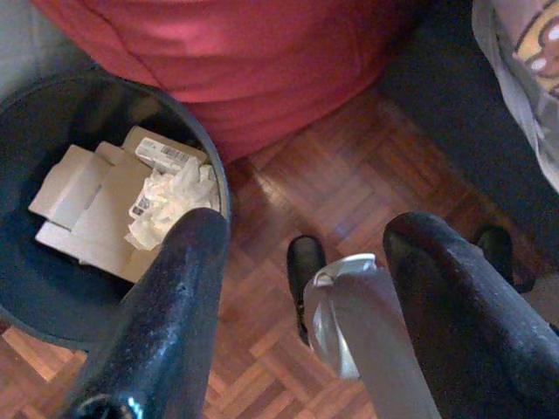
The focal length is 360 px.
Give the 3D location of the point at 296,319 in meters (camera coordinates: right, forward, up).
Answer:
(0.032, 0.648, -0.206)

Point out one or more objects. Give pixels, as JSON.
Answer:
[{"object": "dark round bin", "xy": [27, 297]}]

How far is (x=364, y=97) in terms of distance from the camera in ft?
2.10

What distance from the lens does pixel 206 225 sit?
0.09m

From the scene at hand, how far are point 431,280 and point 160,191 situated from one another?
0.47 meters

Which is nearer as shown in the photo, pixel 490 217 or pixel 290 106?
pixel 290 106

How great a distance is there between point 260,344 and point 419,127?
49.0 centimetres

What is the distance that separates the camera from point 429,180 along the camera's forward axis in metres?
0.64

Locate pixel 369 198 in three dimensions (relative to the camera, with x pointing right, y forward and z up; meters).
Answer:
(0.166, 0.643, 0.018)

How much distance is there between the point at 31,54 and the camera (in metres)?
0.36

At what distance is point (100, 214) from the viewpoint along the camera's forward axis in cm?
48.7

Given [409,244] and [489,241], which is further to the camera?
[489,241]

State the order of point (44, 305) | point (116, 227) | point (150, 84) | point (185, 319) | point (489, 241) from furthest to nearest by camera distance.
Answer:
1. point (489, 241)
2. point (116, 227)
3. point (44, 305)
4. point (150, 84)
5. point (185, 319)

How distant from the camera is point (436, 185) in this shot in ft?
2.08

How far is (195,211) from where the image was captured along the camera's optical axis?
0.10m

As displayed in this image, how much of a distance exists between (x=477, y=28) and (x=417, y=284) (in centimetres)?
36.6

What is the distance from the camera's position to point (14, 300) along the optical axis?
0.40 m
